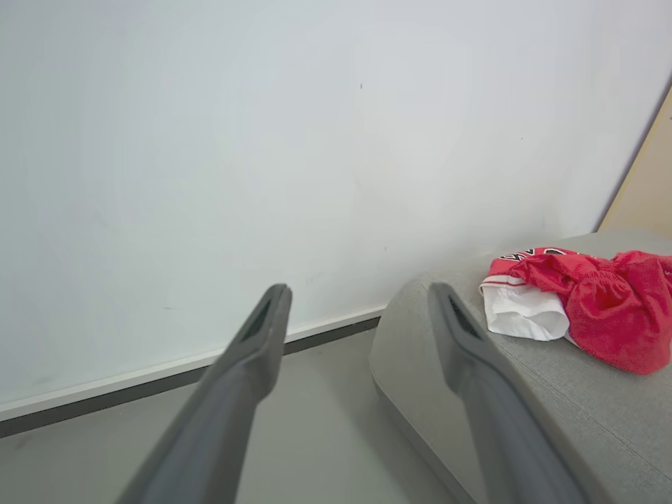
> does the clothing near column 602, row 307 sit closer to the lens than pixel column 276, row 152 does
Yes
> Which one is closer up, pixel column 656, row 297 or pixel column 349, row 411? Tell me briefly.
The closer one is pixel column 656, row 297.
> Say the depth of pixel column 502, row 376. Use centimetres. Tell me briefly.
6.6 cm, roughly.
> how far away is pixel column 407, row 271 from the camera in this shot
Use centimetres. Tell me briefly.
About 91.8 cm.
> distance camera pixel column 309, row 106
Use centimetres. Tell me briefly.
58.0 cm from the camera.
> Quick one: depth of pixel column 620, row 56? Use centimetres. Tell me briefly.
Its depth is about 97.4 cm.
